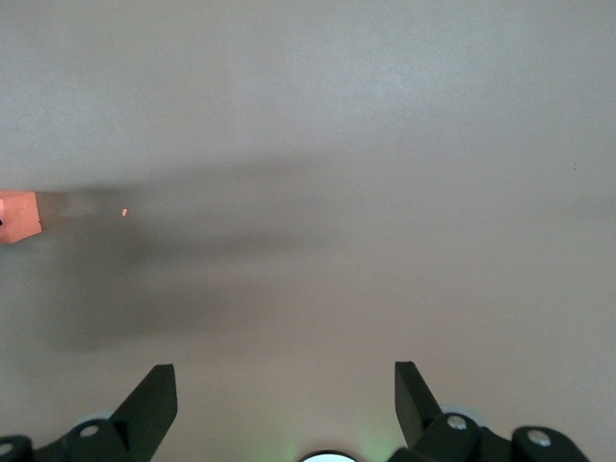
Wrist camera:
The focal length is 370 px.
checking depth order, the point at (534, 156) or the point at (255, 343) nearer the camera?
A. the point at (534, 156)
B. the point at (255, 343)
A
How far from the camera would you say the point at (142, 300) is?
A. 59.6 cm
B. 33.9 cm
A
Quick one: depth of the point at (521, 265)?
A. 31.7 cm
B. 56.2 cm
B
